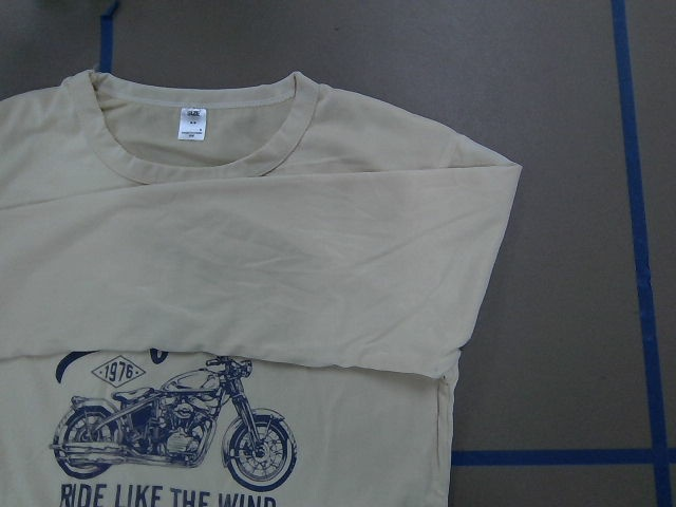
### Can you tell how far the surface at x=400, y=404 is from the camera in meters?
0.337m

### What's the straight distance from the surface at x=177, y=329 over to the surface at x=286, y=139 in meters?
0.162m

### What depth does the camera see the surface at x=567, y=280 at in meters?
0.346m

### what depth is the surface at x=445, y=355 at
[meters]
0.324m

